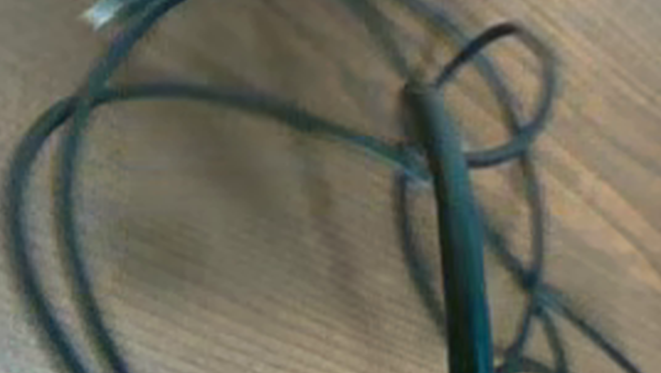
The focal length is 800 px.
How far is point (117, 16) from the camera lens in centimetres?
27.1

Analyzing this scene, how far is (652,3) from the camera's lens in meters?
0.376

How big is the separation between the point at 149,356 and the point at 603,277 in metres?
0.200

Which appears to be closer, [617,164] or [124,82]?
[124,82]

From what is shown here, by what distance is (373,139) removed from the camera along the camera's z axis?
307mm

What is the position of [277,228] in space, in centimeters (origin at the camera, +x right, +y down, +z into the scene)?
(-1.7, 1.5, 28.9)

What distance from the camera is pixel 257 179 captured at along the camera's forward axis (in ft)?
0.942

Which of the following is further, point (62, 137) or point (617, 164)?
point (617, 164)

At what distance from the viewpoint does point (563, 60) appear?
35.0 centimetres

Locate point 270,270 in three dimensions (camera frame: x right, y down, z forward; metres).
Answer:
(-0.020, 0.029, 0.287)

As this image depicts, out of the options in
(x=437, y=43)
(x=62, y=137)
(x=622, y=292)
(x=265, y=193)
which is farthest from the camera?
(x=622, y=292)

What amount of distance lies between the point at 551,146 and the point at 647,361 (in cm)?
11.5

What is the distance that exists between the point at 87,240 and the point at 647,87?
261 millimetres

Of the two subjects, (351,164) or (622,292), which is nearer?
(351,164)

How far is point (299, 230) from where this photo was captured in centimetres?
29.3

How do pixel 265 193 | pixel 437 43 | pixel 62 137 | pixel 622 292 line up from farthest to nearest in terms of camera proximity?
pixel 622 292, pixel 437 43, pixel 265 193, pixel 62 137

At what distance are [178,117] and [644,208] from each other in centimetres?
22.2

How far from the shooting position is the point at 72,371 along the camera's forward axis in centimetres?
25.9

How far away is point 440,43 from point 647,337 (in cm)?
17.2

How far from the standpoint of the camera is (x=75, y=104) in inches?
10.39

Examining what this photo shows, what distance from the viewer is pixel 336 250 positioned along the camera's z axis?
29.8 centimetres

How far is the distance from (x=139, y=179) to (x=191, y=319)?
1.94 inches

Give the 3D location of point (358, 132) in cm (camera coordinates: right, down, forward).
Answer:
(1.2, -2.0, 30.5)
